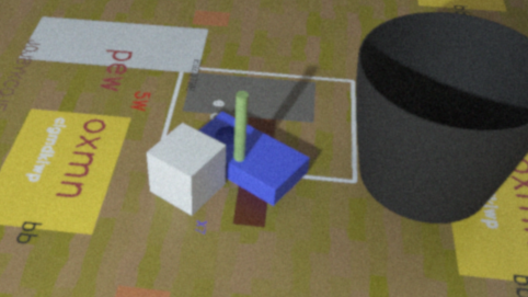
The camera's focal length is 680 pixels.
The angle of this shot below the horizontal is 43 degrees.
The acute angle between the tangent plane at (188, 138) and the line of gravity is 90 degrees.
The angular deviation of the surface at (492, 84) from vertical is 9 degrees.
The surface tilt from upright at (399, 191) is 11 degrees.
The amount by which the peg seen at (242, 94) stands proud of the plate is 6 centimetres.
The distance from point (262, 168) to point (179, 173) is 7 centimetres.
